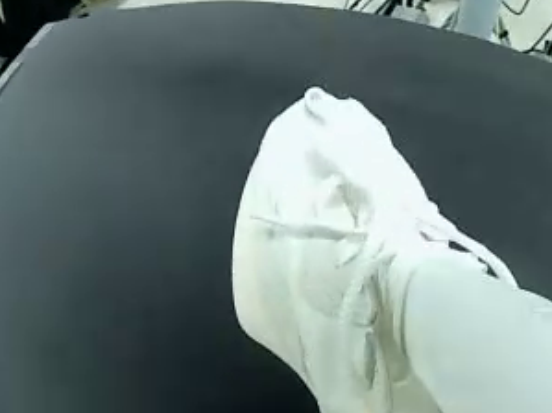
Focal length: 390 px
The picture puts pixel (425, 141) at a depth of 33.7 cm.
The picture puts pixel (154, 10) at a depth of 59.1 cm.
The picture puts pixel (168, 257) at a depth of 34.4 cm.
